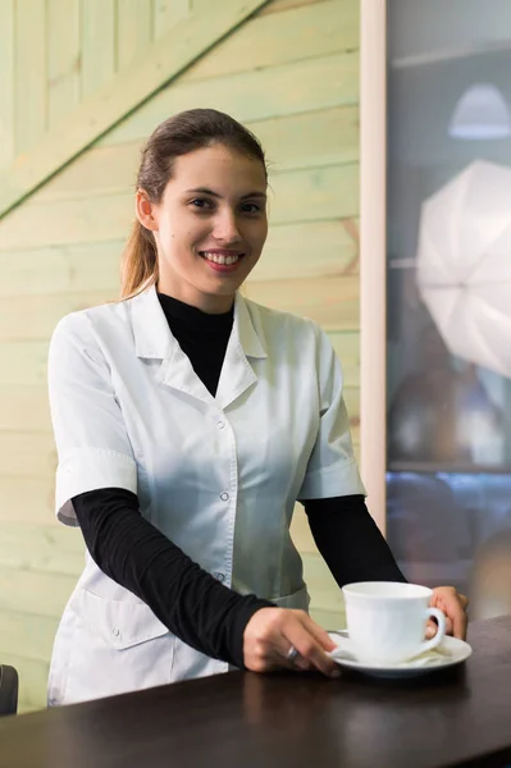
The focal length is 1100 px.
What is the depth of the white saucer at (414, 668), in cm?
119.5
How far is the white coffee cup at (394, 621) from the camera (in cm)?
119.1
